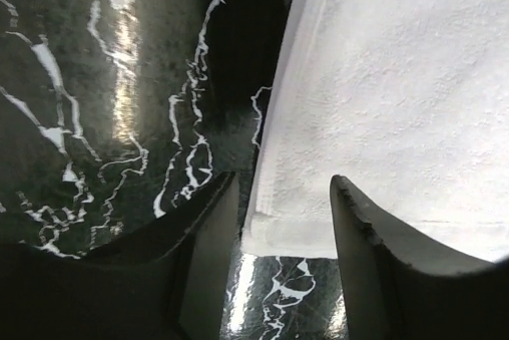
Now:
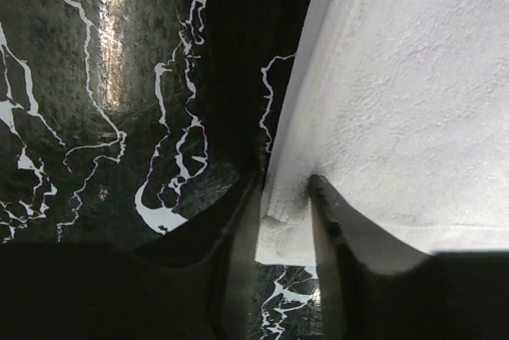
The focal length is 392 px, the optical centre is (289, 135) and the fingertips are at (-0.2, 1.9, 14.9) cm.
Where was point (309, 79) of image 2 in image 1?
[281, 98]
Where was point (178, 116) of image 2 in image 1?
[188, 136]
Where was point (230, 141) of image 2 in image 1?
[230, 155]
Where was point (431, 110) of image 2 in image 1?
[387, 122]
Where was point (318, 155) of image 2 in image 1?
[297, 161]
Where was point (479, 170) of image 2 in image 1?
[436, 171]
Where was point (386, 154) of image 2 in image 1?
[355, 159]
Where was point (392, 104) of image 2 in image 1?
[355, 118]
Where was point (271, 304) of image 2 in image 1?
[270, 300]
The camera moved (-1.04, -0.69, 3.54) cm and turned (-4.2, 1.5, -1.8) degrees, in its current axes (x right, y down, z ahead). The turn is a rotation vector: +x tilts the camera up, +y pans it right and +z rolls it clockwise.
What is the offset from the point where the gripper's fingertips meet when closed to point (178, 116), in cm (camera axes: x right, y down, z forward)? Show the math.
Same point in image 1: (188, 136)
Lens distortion: small
With the camera's turn undone = (188, 136) rotated by (4.2, -1.5, 1.8) degrees = (177, 104)
Disparity in y = 104 - 116 = -12 px
Pixels from centre = 104 - 135 = -31 px
Depth = (focal length * move down - pixels from centre * move ahead) / disparity = (392 * (-0.69) - (-31) * 3.54) / (-12) = (-270.48 - (-109.74)) / (-12) = -160.74 / (-12) = 13.4 cm
Right of the camera = (x - centre x) * depth / focal length = (178 - 289) * 13.4 / 392 = -3.8 cm
Down from the camera = (y - centre y) * depth / focal length = (116 - 135) * 13.4 / 392 = -0.6 cm
Offset = (right, down, depth) - fingertips = (-3.8, -0.6, 13.4) - (-0.2, 1.9, 14.9) = (-3.6, -2.5, -1.5) cm
Between the fingers? no
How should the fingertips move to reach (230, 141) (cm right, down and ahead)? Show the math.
Same point in image 1: (230, 155)
Lens distortion: small
With the camera's turn undone = (230, 155) rotated by (4.2, -1.5, 1.8) degrees = (219, 124)
Disparity in y = 124 - 141 = -17 px
Pixels from centre = 124 - 135 = -11 px
Depth = (focal length * move down - pixels from centre * move ahead) / disparity = (392 * (-0.69) - (-11) * 3.54) / (-17) = (-270.48 - (-38.94)) / (-17) = -231.54 / (-17) = 13.6 cm
Right of the camera = (x - centre x) * depth / focal length = (230 - 289) * 13.6 / 392 = -2.0 cm
Down from the camera = (y - centre y) * depth / focal length = (141 - 135) * 13.6 / 392 = 0.2 cm
Offset = (right, down, depth) - fingertips = (-2.0, 0.2, 13.6) - (-0.2, 1.9, 14.9) = (-1.8, -1.7, -1.3) cm
Between the fingers? no
